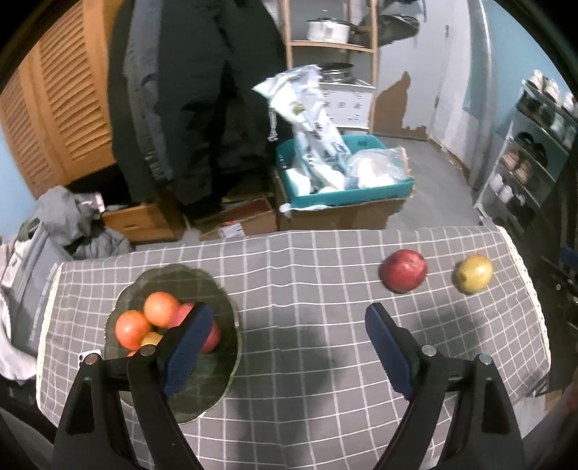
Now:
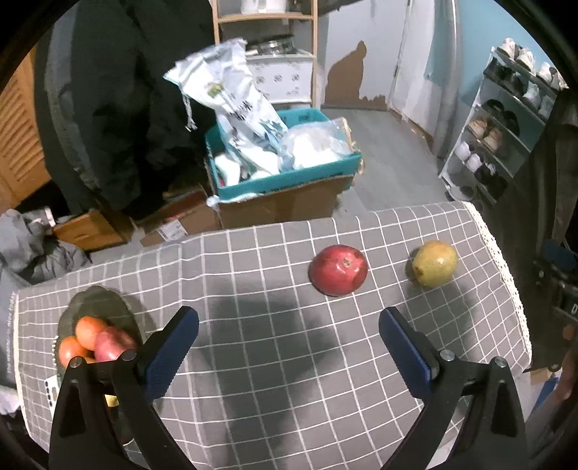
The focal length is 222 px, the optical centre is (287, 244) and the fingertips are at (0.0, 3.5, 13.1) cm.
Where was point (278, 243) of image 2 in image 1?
[355, 246]
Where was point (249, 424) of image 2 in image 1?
[324, 400]
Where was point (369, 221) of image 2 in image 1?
[424, 235]
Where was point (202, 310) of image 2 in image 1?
[290, 295]
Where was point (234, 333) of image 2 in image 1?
[318, 317]
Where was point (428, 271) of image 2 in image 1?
[470, 277]
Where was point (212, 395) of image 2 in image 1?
[294, 371]
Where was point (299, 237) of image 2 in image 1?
[371, 242]
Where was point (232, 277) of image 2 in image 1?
[317, 269]
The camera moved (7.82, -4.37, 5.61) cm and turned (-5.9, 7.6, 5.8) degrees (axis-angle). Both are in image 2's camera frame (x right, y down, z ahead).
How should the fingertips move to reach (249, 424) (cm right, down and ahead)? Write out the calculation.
In image 1: (324, 400)
Lens distortion: too large to triangulate
Depth by eye: about 19.5 cm
Right of the camera: about -4.5 cm
Down from the camera: about 21.3 cm
Offset = (right, down, depth) - fingertips = (-4.5, 21.3, 19.5) - (0.0, 3.5, 13.1) = (-4.5, 17.8, 6.4) cm
Would the fingertips close on that exact spot? no
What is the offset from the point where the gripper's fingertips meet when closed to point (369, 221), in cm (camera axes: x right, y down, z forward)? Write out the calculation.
In image 1: (424, 235)
Lens distortion: too large to triangulate
Depth by eye: about 34.7 cm
Right of the camera: about 13.5 cm
Down from the camera: about -3.7 cm
Offset = (right, down, depth) - fingertips = (13.5, -3.7, 34.7) - (0.0, 3.5, 13.1) = (13.5, -7.2, 21.6) cm
Would the fingertips close on that exact spot? no
